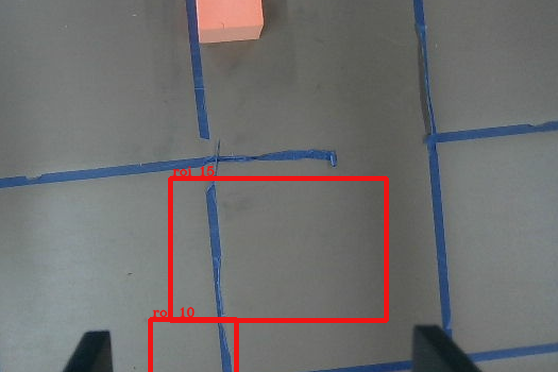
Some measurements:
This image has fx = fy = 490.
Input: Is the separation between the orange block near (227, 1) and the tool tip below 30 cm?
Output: no
